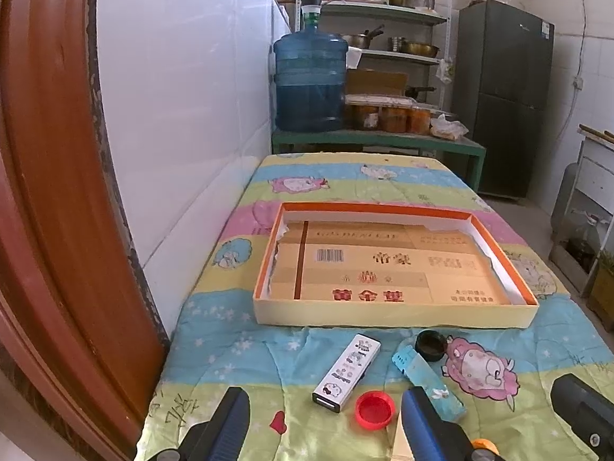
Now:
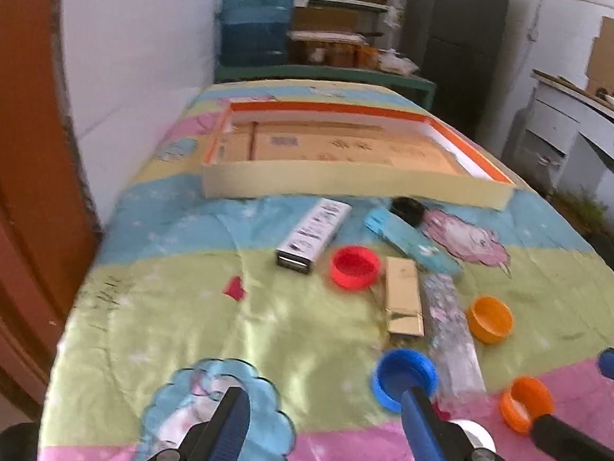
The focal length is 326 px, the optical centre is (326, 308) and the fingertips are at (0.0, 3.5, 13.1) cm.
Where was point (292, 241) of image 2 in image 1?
[326, 384]
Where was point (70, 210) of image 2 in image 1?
[141, 331]
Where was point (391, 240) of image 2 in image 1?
[410, 380]
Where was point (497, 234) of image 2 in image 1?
[513, 361]
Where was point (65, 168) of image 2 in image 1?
[133, 295]
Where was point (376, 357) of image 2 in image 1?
out of view
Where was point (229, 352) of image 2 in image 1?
out of view
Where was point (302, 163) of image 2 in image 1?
[342, 302]
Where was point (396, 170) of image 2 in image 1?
[426, 303]
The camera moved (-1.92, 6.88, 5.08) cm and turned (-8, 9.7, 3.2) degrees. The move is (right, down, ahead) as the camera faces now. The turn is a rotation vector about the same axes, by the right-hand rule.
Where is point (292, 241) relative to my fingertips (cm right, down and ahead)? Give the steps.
Match in image 1: (326, 384)
Lens distortion: small
Corrected for the turn = (326, 384) rotated by (8, -9.7, -3.2) degrees = (274, 339)
Shift in y = 339 - 241 = 98 px
Pixels from centre = 339 - 308 = 31 px
Depth = (focal length * move down - pixels from centre * move ahead) / shift = (326 * 6.88 - 31 * 5.08) / 98 = (2242.88 - 157.48) / 98 = 2085.4 / 98 = 21.3 cm
Right of the camera = (x - centre x) * depth / focal length = (292 - 326) * 21.3 / 326 = -2.2 cm
Down from the camera = (y - centre y) * depth / focal length = (241 - 308) * 21.3 / 326 = -4.4 cm
From the fingertips = (right, down, depth) - fingertips = (-2.2, -4.4, 21.3) - (0.0, 3.5, 13.1) = (-2.2, -7.9, 8.2) cm
Between the fingers? no
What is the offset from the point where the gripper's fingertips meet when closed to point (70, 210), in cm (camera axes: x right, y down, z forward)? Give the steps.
Match in image 1: (141, 331)
Lens distortion: too large to triangulate
Depth ≈ 17.5 cm
Right of the camera ≈ -18.6 cm
Down from the camera ≈ -7.1 cm
From the fingertips = (right, down, depth) - fingertips = (-18.6, -7.1, 17.5) - (0.0, 3.5, 13.1) = (-18.6, -10.6, 4.4) cm
Between the fingers? no
